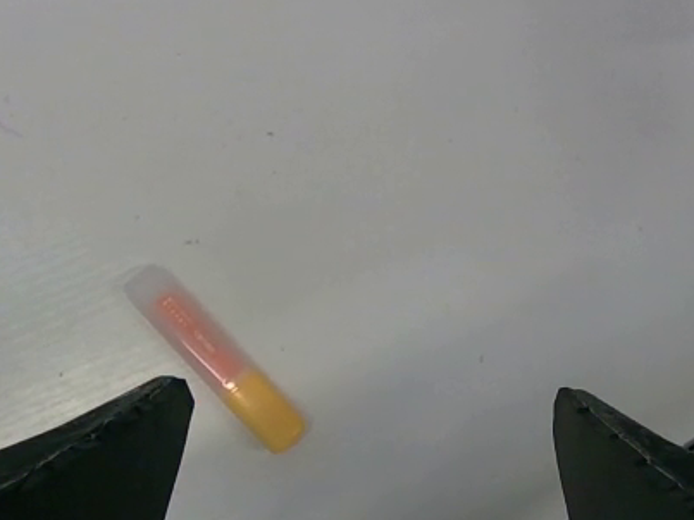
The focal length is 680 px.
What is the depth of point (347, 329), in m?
0.38
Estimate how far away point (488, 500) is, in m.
0.39
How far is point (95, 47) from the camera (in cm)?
36.6
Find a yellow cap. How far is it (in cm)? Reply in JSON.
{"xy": [262, 407], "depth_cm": 34.7}
